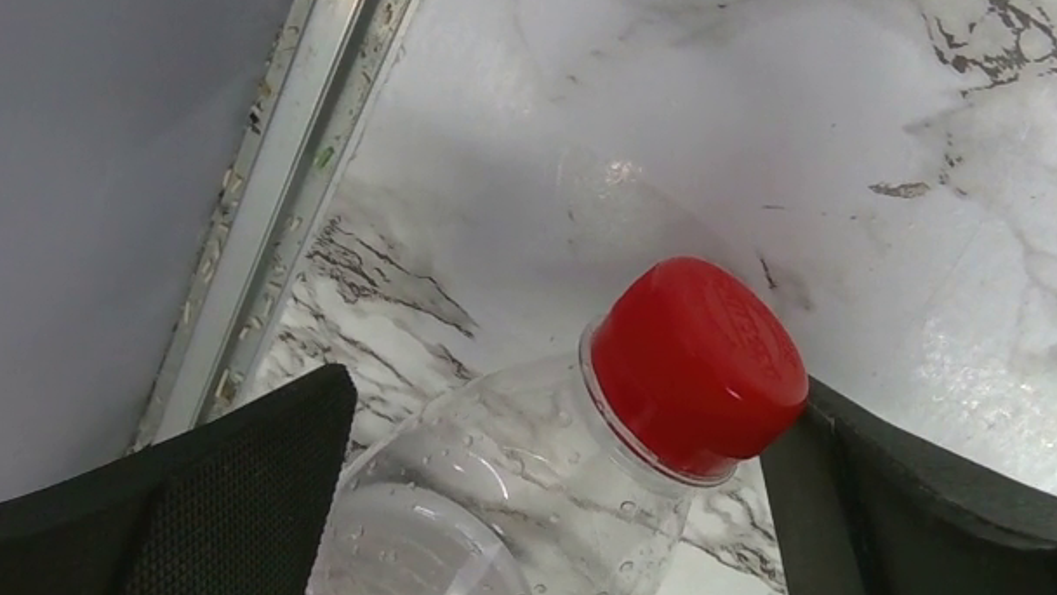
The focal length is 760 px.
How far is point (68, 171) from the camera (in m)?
0.156
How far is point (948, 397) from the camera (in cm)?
14.5
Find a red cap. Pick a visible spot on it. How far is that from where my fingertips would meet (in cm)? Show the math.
Where the fingertips would meet: pixel (550, 380), depth ≈ 14.9 cm
Red cap: pixel (696, 359), depth ≈ 10.8 cm
Ahead = object depth - fingertip depth = 10.8 - 14.9 = -4.1 cm
Right of the fingertips ≈ 2.3 cm
Down from the fingertips ≈ -0.8 cm
Total distance = sqrt(ahead^2 + right^2 + down^2) = sqrt((-4.1)^2 + 2.3^2 + (-0.8)^2) = 4.8 cm
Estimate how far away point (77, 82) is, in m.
0.143
